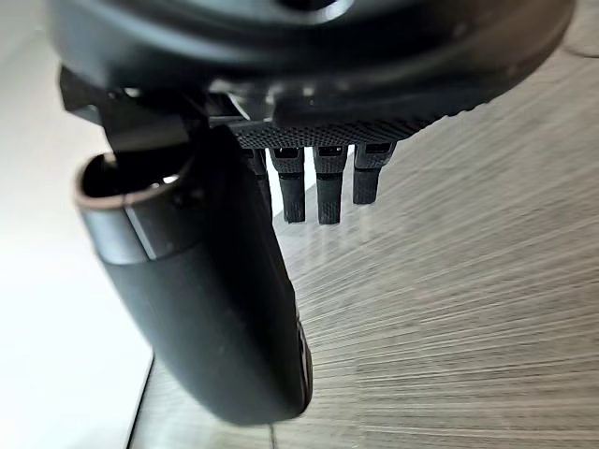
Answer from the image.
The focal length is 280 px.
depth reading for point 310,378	76 mm
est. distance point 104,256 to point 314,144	56 mm
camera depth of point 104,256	43 mm
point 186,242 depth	42 mm
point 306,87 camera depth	46 mm
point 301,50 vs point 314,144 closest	point 301,50
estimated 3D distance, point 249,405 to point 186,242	37 mm
